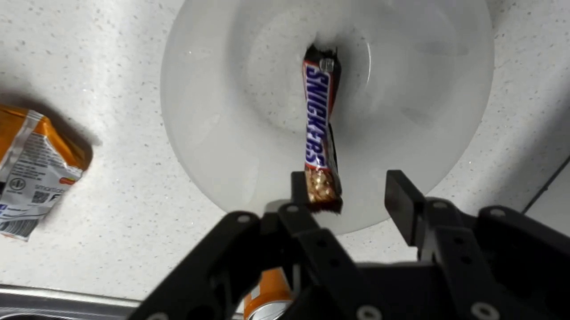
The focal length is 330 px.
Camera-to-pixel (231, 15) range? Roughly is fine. roughly 236 mm
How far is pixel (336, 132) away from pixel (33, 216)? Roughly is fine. roughly 254 mm
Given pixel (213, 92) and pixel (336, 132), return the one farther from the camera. pixel (336, 132)
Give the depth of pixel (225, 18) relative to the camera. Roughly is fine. roughly 235 mm
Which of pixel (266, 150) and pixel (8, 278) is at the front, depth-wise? pixel (266, 150)
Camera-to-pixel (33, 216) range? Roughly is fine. roughly 257 mm
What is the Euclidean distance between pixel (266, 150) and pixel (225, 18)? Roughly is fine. roughly 103 mm
